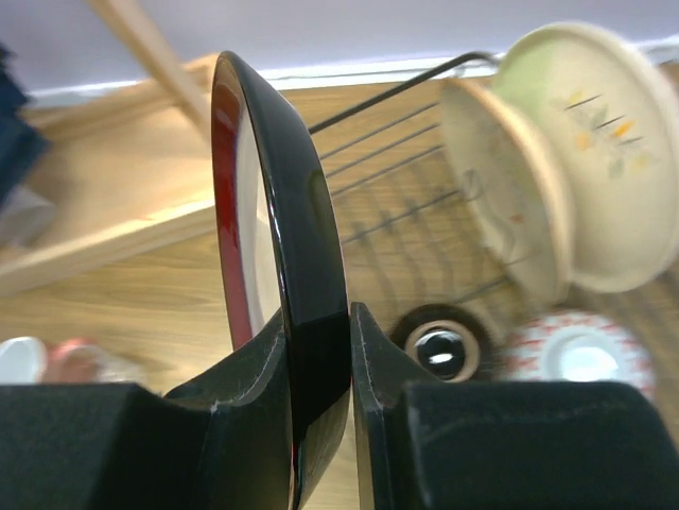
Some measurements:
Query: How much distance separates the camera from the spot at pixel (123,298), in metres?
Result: 0.524 m
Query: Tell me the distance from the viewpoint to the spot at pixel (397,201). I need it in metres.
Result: 0.486 m
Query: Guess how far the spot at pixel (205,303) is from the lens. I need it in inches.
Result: 19.5 in
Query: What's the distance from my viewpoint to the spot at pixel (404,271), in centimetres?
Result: 45.5 cm
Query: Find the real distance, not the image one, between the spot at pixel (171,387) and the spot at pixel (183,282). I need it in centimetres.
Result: 12.4 cm
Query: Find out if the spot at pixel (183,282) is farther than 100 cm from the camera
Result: no
